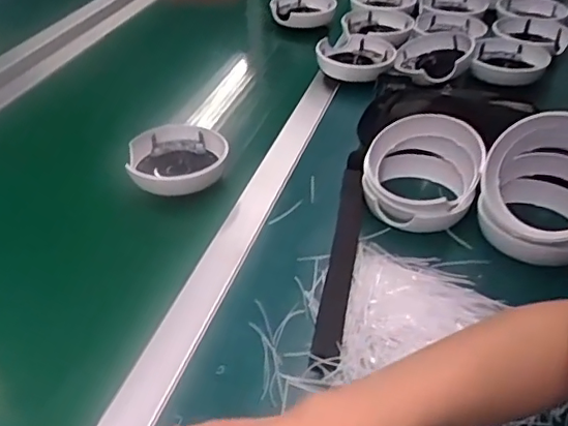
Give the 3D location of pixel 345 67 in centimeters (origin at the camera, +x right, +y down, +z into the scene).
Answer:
(8.6, -20.4, 84.2)

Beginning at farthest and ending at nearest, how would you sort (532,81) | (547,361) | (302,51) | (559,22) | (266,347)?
(302,51) > (559,22) > (532,81) > (266,347) > (547,361)

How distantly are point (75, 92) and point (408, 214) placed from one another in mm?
729

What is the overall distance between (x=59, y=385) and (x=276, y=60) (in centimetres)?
70.4

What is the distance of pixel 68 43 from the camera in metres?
1.027

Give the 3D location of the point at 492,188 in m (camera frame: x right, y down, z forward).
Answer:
(0.206, -0.024, 0.592)

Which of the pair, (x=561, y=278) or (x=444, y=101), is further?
(x=444, y=101)

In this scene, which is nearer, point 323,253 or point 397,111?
point 323,253

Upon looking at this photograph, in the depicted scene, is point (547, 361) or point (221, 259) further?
point (221, 259)

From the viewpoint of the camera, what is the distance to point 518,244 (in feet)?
1.907

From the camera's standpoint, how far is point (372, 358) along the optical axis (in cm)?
48.7

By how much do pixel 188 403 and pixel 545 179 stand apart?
43.6 cm

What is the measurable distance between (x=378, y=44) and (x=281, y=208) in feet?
1.295

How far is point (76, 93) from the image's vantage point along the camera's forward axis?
108.8 cm

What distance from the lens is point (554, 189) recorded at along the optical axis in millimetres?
639

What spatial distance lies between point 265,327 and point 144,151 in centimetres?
29.5

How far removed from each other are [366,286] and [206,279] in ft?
0.558

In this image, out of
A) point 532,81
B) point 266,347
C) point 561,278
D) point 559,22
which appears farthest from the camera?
point 559,22

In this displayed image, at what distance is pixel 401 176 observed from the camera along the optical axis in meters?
0.701

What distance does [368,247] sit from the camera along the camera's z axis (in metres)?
0.601

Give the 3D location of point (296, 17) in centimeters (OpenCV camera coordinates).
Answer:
(2.1, -33.3, 101.7)

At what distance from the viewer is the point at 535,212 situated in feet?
2.190

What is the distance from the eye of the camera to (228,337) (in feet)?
1.680
